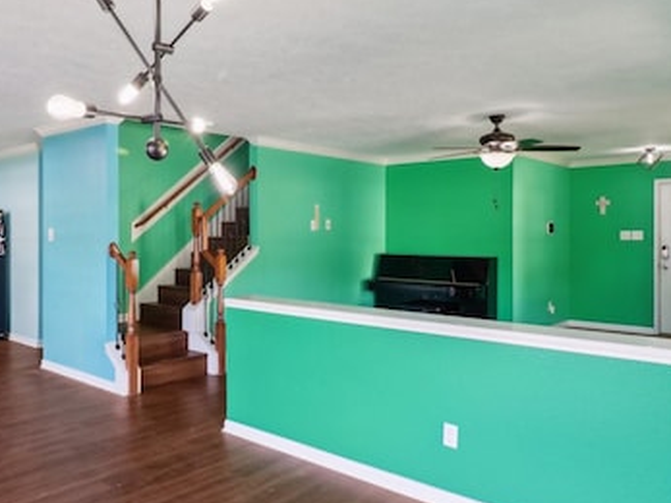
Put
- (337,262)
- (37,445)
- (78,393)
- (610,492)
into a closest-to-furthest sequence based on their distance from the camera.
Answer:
(610,492)
(37,445)
(78,393)
(337,262)

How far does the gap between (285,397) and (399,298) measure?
4.02 metres

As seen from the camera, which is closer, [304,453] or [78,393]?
[304,453]

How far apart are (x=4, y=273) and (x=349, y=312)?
206 inches

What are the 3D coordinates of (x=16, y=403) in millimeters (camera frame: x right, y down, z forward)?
(-2586, 1240, 4460)

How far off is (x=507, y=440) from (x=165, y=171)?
15.7 ft

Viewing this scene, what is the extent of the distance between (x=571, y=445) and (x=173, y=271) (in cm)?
498

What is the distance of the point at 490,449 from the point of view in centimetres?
307

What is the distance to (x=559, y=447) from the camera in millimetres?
2902

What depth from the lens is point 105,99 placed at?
4.13 m

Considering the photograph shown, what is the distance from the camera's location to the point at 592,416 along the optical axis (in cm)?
282

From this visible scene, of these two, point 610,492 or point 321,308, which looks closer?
point 610,492

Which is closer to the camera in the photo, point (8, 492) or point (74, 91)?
point (8, 492)

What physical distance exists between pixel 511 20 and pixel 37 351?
5.86 meters

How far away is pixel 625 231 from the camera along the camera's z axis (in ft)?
28.0

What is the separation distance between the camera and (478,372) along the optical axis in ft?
10.1

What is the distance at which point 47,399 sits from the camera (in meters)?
4.61

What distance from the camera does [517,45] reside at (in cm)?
336

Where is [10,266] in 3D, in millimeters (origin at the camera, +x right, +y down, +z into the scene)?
(-4092, 188, 6908)

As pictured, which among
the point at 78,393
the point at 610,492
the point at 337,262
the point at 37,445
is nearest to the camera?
the point at 610,492

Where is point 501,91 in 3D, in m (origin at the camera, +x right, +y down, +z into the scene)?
(1.14, -1.13, 4.46)

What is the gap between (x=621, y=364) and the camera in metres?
2.76

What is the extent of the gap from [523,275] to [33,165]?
5982mm
